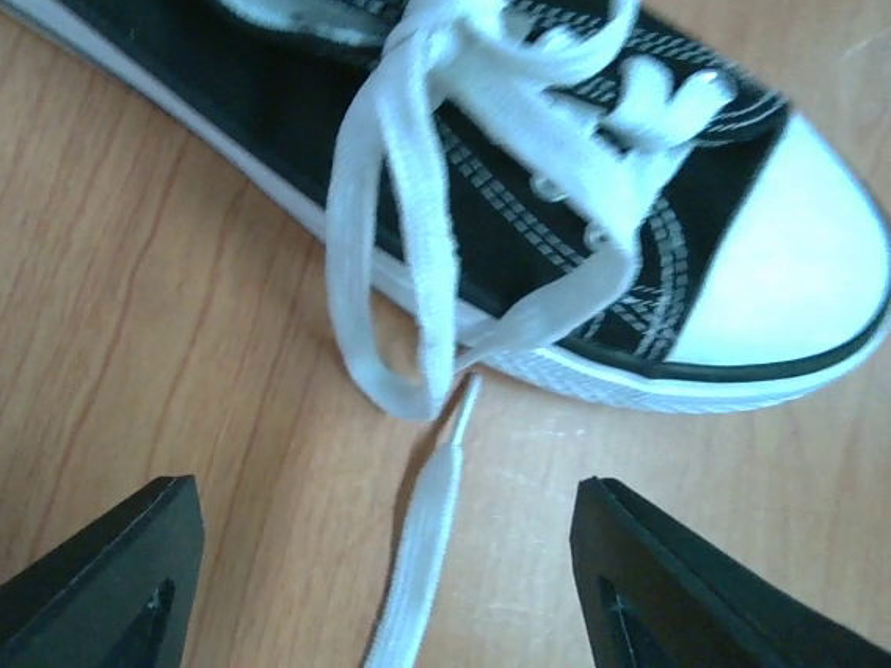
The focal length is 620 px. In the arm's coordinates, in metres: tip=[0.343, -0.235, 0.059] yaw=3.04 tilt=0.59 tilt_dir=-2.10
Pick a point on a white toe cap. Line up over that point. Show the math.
White toe cap: pixel (794, 284)
Spot straight below the gripper: (331, 464)
Error right in the image ≈ 0.096 m
Error up in the image ≈ 0.040 m
Image right, in the arm's axes = (cos(yaw), sin(yaw)) = (cos(3.04), sin(3.04)) = (-0.995, 0.101)
Image up, in the arm's axes = (-sin(yaw), cos(yaw)) = (-0.101, -0.995)
Move = error right * image right + error up * image up = 0.096 * (-0.995, 0.101) + 0.040 * (-0.101, -0.995) = (-0.100, -0.030) m
New position = tip + move = (0.343, -0.235) + (-0.100, -0.030) = (0.243, -0.265) m
Length of the move = sqrt((-0.100)^2 + (-0.030)^2) = 0.104 m
Already lined up (within 0.02 m)? 0.104 >= 0.02, so no
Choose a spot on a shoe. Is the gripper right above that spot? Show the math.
Shoe: pixel (669, 248)
Spot straight below the gripper: (331, 464)
Error right in the image ≈ 0.065 m
Error up in the image ≈ 0.047 m
Image right, in the arm's axes = (cos(yaw), sin(yaw)) = (cos(3.04), sin(3.04)) = (-0.995, 0.101)
Image up, in the arm's axes = (-sin(yaw), cos(yaw)) = (-0.101, -0.995)
Move = error right * image right + error up * image up = 0.065 * (-0.995, 0.101) + 0.047 * (-0.101, -0.995) = (-0.069, -0.040) m
New position = tip + move = (0.343, -0.235) + (-0.069, -0.040) = (0.274, -0.275) m
Length of the move = sqrt((-0.069)^2 + (-0.040)^2) = 0.080 m
Lined up (within 0.02 m)? 0.080 >= 0.02, so no
